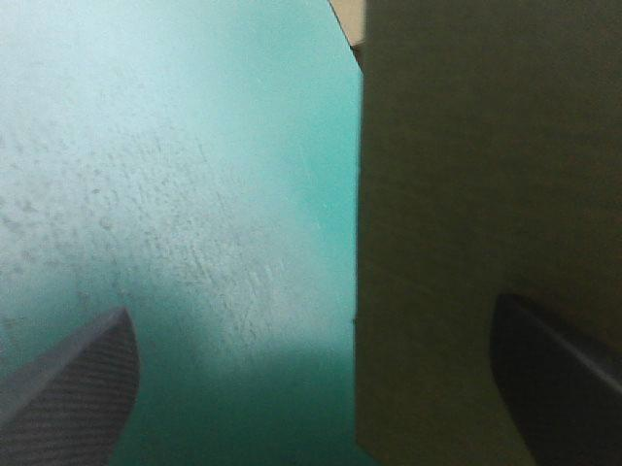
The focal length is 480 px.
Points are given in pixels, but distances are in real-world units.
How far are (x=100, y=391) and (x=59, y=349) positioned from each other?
0.043 feet

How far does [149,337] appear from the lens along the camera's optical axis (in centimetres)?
33.1

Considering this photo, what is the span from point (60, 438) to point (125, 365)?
2.7 cm

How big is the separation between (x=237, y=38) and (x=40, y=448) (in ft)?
1.924

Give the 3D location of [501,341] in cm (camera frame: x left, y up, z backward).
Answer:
(-4.5, -3.1, -11.4)

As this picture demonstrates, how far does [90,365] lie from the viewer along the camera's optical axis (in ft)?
0.320

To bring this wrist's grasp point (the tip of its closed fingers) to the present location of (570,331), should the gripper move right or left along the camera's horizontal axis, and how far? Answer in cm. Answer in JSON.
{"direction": "right", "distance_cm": 5.0}

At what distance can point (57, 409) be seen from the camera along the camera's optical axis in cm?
8.6

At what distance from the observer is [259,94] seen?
0.589m

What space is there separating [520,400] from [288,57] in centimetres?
65.3

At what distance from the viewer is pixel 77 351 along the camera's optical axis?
0.094m

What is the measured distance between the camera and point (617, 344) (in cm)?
11.0

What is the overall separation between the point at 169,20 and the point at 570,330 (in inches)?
20.01

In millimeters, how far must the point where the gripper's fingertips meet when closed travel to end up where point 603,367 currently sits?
62

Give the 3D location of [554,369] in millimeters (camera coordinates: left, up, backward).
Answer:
(-47, -31, -92)

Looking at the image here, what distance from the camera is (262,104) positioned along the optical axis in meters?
0.584

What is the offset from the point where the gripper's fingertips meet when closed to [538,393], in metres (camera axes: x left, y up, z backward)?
(-0.045, -0.006, 0.022)

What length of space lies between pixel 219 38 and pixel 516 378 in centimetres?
54.5

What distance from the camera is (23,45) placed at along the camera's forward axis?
354 mm

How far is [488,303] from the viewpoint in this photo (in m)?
0.130

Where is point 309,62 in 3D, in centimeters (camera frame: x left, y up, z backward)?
(-0.4, 23.1, -75.7)
